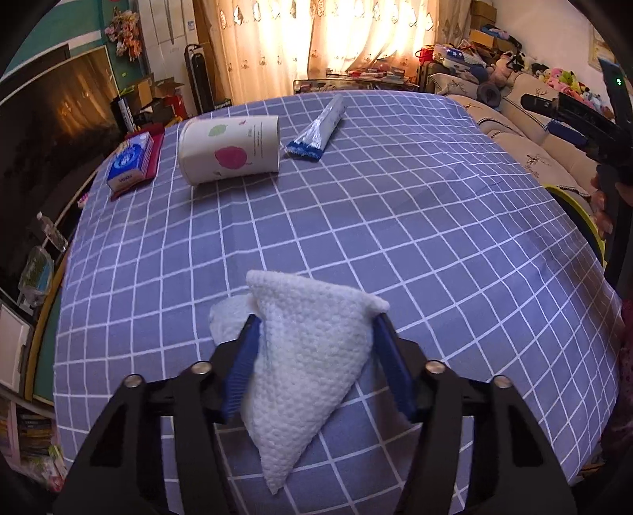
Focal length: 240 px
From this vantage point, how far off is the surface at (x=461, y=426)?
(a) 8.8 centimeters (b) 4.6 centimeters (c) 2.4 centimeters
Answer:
(b)
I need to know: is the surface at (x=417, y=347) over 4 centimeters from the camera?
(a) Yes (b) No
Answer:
(a)
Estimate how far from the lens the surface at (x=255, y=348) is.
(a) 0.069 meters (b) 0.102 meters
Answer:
(b)
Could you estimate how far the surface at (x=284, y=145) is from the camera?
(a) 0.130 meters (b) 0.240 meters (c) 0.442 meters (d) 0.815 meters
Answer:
(b)
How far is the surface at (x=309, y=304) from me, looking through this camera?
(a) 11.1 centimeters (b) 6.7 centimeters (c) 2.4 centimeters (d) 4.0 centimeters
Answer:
(a)
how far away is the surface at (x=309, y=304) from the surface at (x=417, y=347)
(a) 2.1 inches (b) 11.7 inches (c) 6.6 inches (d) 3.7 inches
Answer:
(a)
